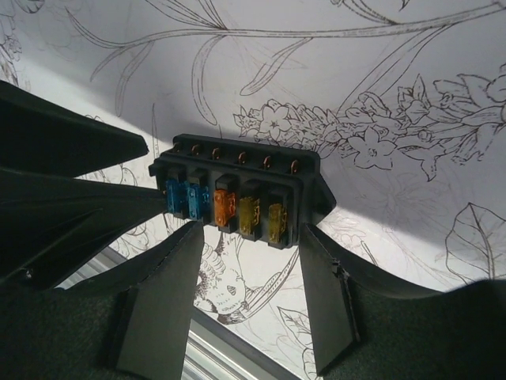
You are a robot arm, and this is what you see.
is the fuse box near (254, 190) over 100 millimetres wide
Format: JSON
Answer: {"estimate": false}
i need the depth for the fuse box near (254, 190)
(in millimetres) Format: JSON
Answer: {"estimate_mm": 150}
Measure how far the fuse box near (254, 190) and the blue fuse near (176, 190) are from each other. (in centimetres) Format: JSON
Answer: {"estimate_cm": 5}
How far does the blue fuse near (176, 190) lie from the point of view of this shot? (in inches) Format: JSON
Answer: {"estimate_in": 7}
